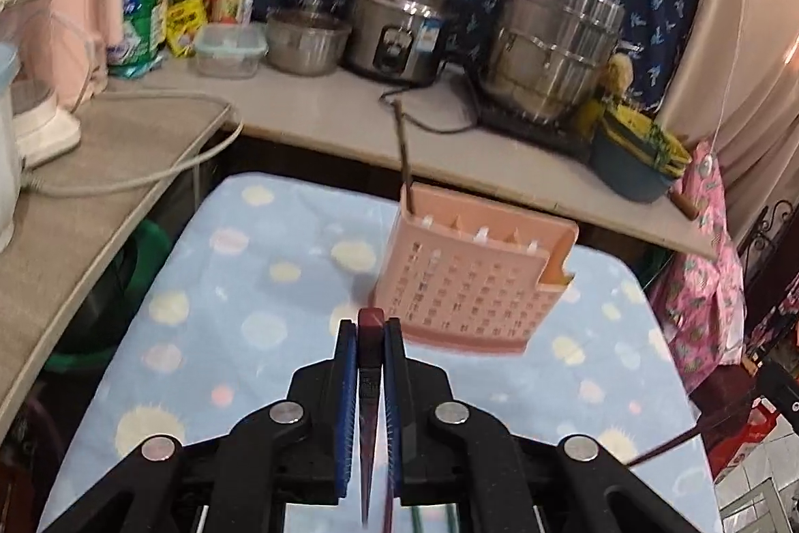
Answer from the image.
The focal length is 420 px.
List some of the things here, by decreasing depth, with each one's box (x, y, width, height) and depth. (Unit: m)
- clear plastic food container: [194, 23, 73, 55], 0.704 m
- pink plastic basket: [374, 184, 205, 170], 0.366 m

